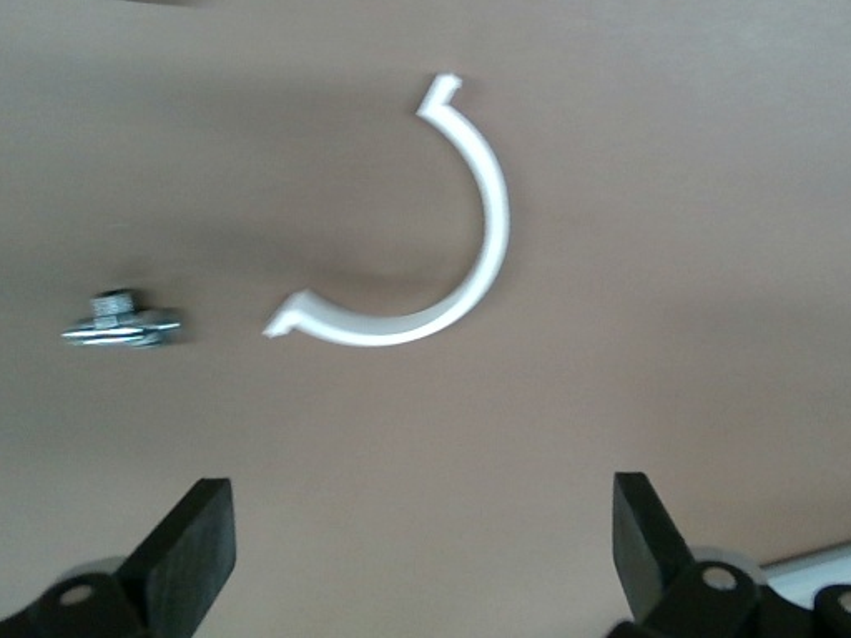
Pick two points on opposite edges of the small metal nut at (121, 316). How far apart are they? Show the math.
True size ~ 3.8 cm
Endpoints: (121, 289), (121, 346)
Apparent size = 346 - 289 = 57 px
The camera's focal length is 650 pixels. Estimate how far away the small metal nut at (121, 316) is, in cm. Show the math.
Depth = focal length * true size / apparent size = 650 * 3.8 / 57 = 43.3 cm
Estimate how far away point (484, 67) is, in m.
0.37
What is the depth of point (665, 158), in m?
0.39
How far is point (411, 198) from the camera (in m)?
0.40
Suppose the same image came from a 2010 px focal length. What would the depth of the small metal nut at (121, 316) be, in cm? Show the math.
Depth = focal length * true size / apparent size = 2010 * 3.8 / 57 = 134.0 cm
